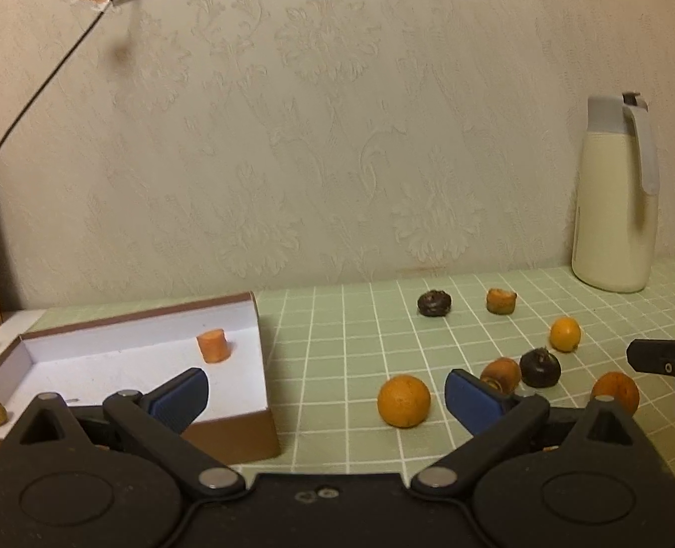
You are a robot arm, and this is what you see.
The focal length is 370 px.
[INFO] point (163, 503) distance from point (331, 163) (millimetres): 484
[INFO] 3D dist point (615, 88) to point (464, 332) (millimetres): 507
[INFO] more remote of point (163, 503) and point (460, 78): point (460, 78)
[INFO] distance camera to point (464, 332) (millimetres): 378
[INFO] far object point (486, 454) vs point (615, 88): point (615, 88)
[INFO] estimated depth of point (331, 163) (millimetres): 494
